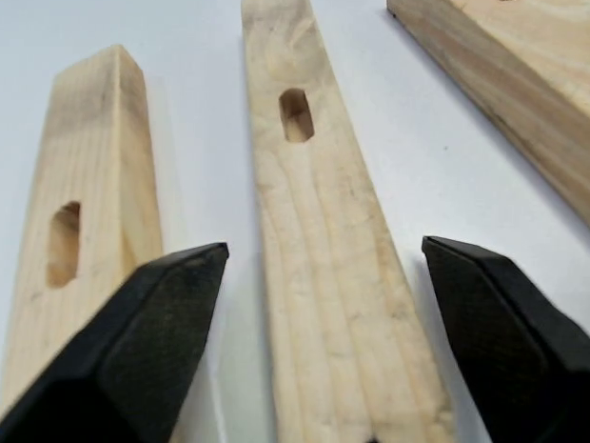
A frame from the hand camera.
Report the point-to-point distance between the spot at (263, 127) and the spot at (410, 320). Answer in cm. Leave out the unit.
8.9

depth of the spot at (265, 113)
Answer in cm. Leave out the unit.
12.2

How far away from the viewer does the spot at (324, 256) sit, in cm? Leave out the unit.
8.6

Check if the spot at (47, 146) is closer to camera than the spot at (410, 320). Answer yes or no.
No

